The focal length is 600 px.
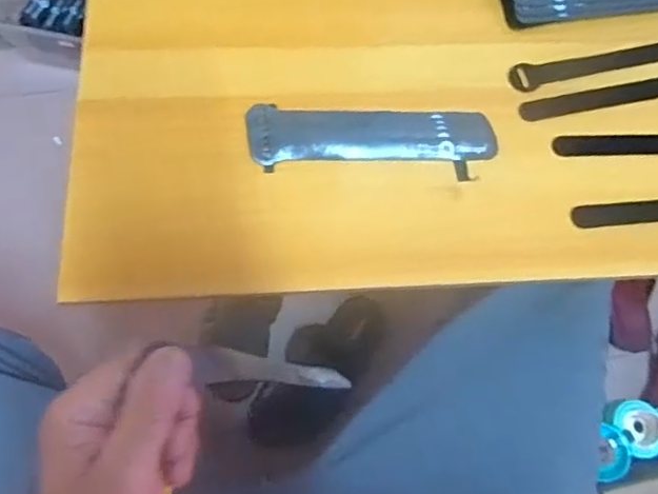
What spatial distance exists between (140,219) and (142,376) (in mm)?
185

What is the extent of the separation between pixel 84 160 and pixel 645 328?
0.866 m

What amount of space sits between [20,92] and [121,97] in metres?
0.763

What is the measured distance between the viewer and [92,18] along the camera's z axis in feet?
1.616

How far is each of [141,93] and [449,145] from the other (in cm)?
25.3

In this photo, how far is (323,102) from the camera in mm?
505

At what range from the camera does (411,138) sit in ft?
1.611

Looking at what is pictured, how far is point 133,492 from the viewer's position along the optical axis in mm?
290

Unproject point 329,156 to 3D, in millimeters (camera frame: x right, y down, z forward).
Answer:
(-1, -77, 486)

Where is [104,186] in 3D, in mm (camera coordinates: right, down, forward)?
(-174, -49, 455)

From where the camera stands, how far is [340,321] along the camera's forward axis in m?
0.930

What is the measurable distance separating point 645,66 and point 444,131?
20.1 cm

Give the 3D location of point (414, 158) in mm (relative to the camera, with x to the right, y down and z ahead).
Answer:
(68, -75, 487)

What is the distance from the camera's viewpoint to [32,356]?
53.1cm

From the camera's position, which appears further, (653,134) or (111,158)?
(653,134)

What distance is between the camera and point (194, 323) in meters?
0.882

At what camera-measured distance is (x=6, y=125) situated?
1084 millimetres

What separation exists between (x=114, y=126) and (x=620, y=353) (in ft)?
2.756

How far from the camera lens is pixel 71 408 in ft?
1.002
